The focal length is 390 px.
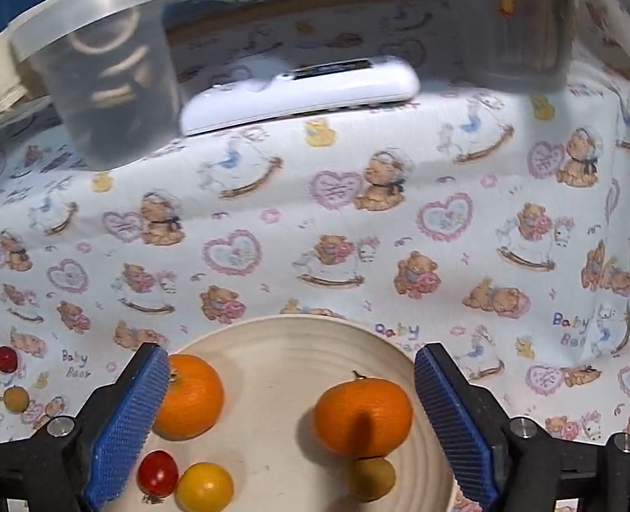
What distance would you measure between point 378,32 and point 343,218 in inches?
6.68

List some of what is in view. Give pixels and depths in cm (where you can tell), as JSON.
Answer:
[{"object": "small brownish fruit", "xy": [372, 477], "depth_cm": 16.4}, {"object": "clear plastic tub", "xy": [103, 71]}, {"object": "white remote", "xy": [299, 96], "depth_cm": 19.5}, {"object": "red cherry tomato", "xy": [158, 473], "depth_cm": 17.7}]

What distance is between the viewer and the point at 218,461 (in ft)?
0.65

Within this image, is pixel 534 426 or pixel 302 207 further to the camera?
pixel 302 207

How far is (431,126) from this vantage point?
19.3cm

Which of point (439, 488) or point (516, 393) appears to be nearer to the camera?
point (439, 488)

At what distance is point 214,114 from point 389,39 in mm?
156

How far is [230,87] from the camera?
212 mm

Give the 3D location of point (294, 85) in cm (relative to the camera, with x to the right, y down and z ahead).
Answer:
(-1.1, -9.2, 19.7)

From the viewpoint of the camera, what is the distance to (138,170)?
20.5 cm

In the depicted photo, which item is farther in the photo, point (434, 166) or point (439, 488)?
point (434, 166)

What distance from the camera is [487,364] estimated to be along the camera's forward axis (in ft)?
0.73

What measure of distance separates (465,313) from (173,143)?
22.2 centimetres

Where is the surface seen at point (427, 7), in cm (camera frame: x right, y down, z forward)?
(10.0, -21.3, 27.6)

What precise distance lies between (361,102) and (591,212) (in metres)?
0.16

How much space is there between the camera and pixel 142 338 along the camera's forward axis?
273 millimetres

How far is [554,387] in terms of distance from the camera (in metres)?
0.20

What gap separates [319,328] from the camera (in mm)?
249
